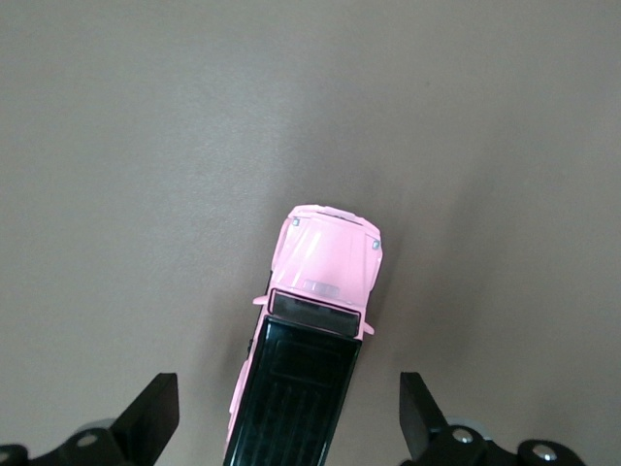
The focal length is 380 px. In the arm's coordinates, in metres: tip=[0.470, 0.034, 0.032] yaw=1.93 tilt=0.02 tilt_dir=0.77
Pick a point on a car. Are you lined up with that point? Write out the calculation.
Car: at (296, 371)
Where the gripper would land: (289, 379)
Gap right in the picture ≈ 0.003 m
Gap up in the picture ≈ 0.006 m
Picture right, in the arm's axes = (cos(yaw), sin(yaw)) = (cos(1.93), sin(1.93)) = (-0.352, 0.936)
Picture up, in the arm's axes = (-sin(yaw), cos(yaw)) = (-0.936, -0.352)
Move = gap right × picture right + gap up × picture up = 0.003 × (-0.352, 0.936) + 0.006 × (-0.936, -0.352) = (-0.007, 0.001) m
Goal = tip + move = (0.470, 0.034) + (-0.007, 0.001) = (0.463, 0.035) m
Length of the move = √((-0.007)² + 0.001²) = 0.007 m
Lined up (within 0.02 m)? 0.007 < 0.02, so yes
